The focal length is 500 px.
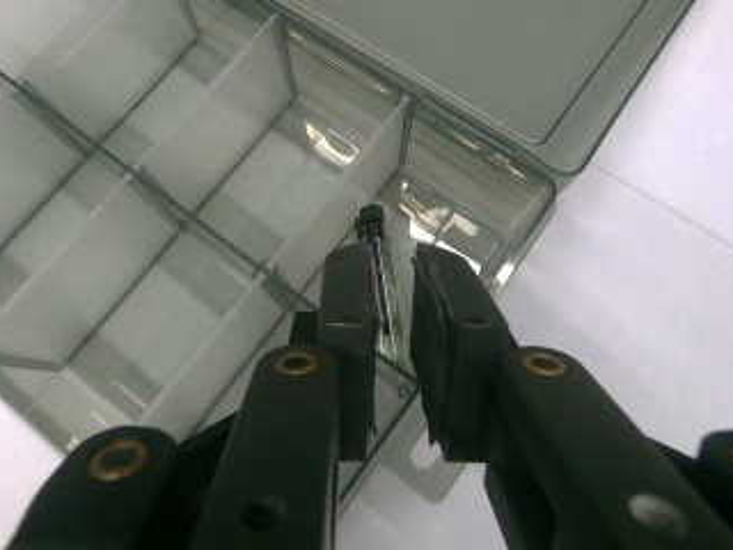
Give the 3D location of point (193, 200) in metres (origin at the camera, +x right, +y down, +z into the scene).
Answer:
(-0.059, -0.025, 0.169)

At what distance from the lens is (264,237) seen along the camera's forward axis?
172 mm

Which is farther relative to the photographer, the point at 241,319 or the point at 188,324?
the point at 188,324

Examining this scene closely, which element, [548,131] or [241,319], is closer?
[241,319]

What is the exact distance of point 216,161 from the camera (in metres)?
0.17

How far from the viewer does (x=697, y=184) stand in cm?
17.9

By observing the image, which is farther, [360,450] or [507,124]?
[507,124]

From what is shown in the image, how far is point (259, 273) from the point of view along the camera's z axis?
0.13 meters

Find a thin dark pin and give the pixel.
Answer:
[379, 269]

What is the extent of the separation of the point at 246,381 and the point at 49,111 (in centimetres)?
10.0

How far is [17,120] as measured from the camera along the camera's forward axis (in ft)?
0.49

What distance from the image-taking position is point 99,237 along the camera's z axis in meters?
0.14

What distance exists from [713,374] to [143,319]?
187 millimetres

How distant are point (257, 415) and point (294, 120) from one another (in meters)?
0.14

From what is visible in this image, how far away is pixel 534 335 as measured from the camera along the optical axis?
165 millimetres

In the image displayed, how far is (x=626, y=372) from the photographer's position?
0.16 meters

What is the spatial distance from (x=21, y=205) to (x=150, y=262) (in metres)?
0.05

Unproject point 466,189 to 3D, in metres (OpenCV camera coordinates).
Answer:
(0.035, -0.030, 0.176)
